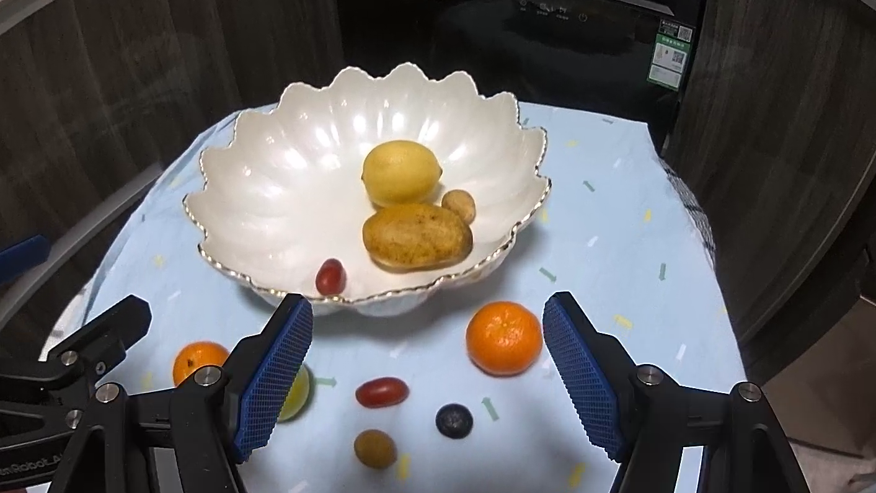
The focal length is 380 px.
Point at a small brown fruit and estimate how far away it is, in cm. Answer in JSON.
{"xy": [374, 449], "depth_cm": 16.6}
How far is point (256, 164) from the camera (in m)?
0.330
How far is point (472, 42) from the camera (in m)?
0.535
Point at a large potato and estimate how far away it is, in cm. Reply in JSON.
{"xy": [418, 235], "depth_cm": 25.2}
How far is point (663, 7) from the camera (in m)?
0.344
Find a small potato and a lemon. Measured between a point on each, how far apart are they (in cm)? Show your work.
Small potato: pixel (458, 205), depth ≈ 28.6 cm
Lemon: pixel (401, 172), depth ≈ 28.2 cm
Offset across the image ≈ 4.9 cm
Depth offset = 28.6 - 28.2 = 0.4 cm
Straight-line distance = √(offset across the image² + depth offset²) = √(4.9² + 0.4²) = 4.9 cm
